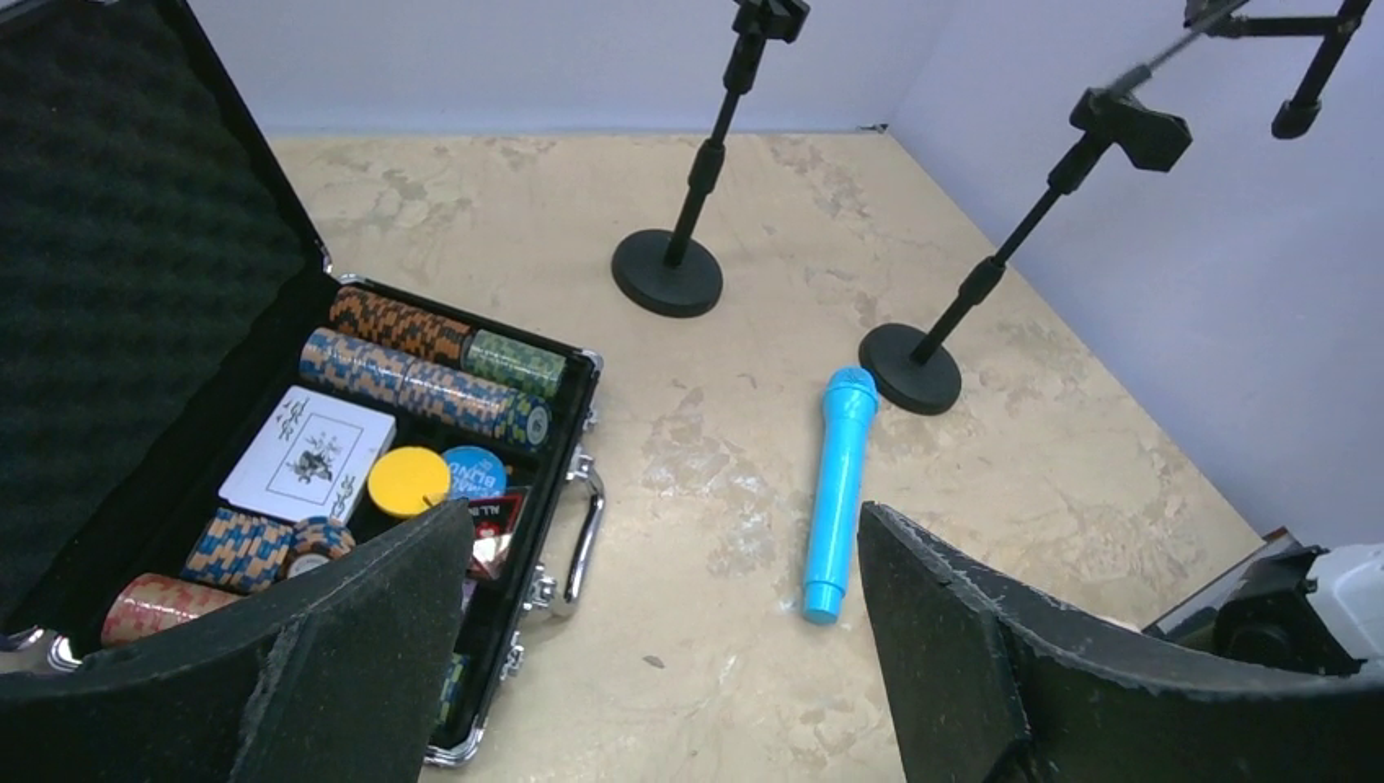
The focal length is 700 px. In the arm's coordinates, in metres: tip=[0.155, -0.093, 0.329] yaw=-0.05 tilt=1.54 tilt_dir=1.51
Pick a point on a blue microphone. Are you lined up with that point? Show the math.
Blue microphone: pixel (838, 491)
Going straight down, the gripper lands: below the image
Gap right in the image ≈ 0.210 m
Gap up in the image ≈ 0.220 m
Image right, in the arm's axes = (cos(yaw), sin(yaw)) = (cos(-0.05), sin(-0.05)) = (0.999, -0.050)
Image up, in the arm's axes = (-sin(yaw), cos(yaw)) = (0.050, 0.999)
Move = gap right · image right + gap up · image up = 0.210 · (0.999, -0.050) + 0.220 · (0.050, 0.999) = (0.221, 0.209) m
Target = tip + move = (0.155, -0.093) + (0.221, 0.209) = (0.376, 0.116) m
Length of the move = √(0.221² + 0.209²) = 0.304 m
Lined up (within 0.02 m)? 0.304 ≥ 0.02, so no
